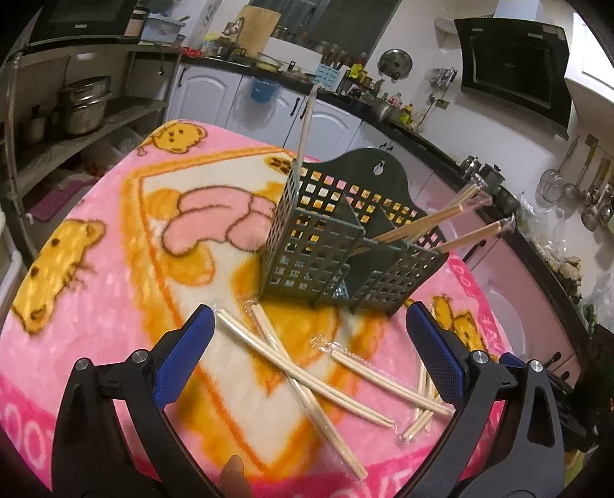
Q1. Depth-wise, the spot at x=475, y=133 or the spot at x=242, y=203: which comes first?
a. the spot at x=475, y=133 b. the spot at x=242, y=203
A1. b

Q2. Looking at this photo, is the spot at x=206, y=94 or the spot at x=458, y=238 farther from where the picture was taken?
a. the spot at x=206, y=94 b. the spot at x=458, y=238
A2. a

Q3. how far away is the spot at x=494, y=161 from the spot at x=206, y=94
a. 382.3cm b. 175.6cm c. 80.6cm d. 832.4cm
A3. b

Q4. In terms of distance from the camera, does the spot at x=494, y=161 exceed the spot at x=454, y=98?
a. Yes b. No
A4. b

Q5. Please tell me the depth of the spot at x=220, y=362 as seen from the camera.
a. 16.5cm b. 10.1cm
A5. a

